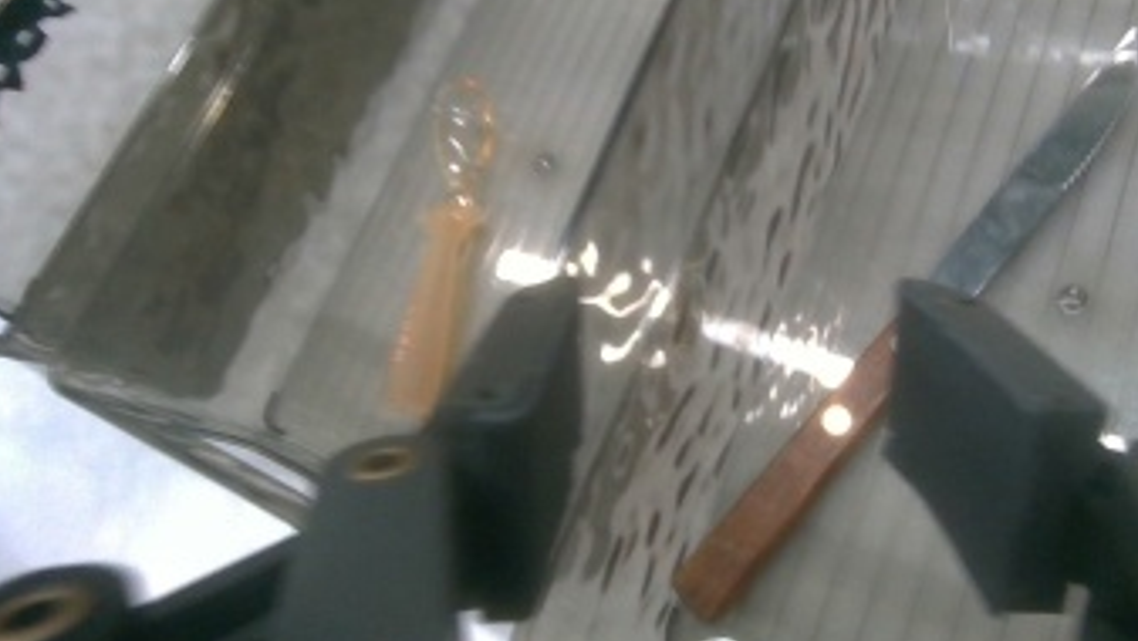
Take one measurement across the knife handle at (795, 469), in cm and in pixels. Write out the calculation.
Actual size ~ 1.5 cm
Opposite edges: (776, 453), (820, 490)
Apparent size = sqrt((820 - 776)**2 + (490 - 453)**2) = 57 px
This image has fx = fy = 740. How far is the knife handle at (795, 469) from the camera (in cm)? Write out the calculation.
Depth = focal length * actual size / apparent size = 740 * 1.5 / 57 = 19.5 cm
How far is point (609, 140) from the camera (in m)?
0.174
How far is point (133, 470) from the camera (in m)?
0.295
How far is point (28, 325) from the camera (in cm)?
23.2
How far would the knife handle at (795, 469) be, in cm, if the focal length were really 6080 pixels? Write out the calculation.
Depth = focal length * actual size / apparent size = 6080 * 1.5 / 57 = 160.0 cm
